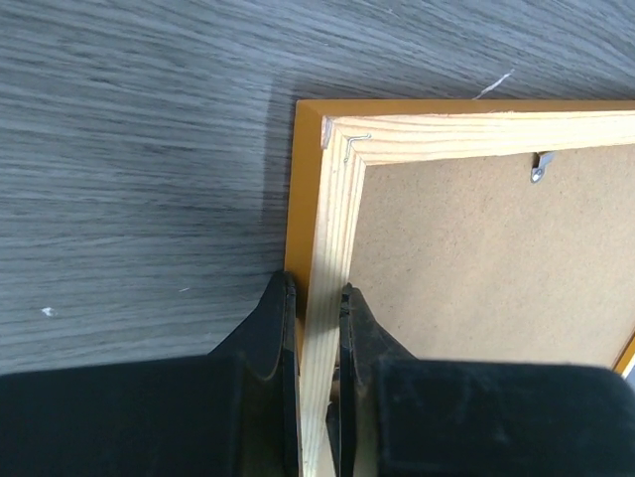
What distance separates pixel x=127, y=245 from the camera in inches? Roughly 4.8in from the viewpoint.
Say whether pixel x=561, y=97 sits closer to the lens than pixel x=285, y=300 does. No
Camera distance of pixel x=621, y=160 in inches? Somewhere near 8.3in.
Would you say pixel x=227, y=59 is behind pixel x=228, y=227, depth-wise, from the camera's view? No
